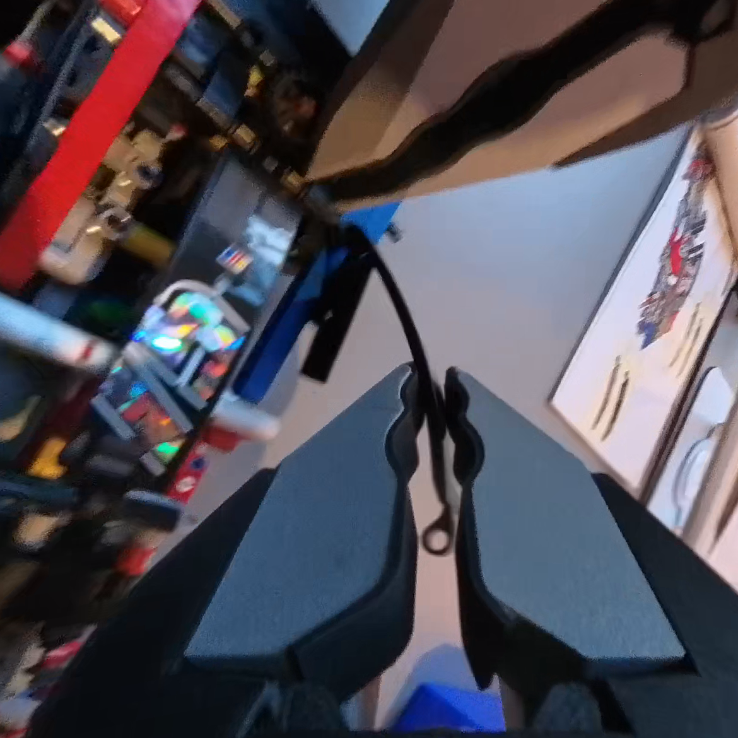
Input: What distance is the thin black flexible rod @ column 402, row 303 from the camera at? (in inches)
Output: Estimated at 6.1 inches.
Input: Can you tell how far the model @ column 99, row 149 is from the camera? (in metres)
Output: Its depth is about 0.128 metres.
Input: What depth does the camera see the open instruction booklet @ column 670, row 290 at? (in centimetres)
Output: It's about 40.8 centimetres away.
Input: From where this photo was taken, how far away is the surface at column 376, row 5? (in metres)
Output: It's 0.215 metres away.
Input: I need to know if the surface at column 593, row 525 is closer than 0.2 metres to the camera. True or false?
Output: true
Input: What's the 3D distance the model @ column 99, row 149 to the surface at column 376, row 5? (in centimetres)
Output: About 14.0 centimetres.
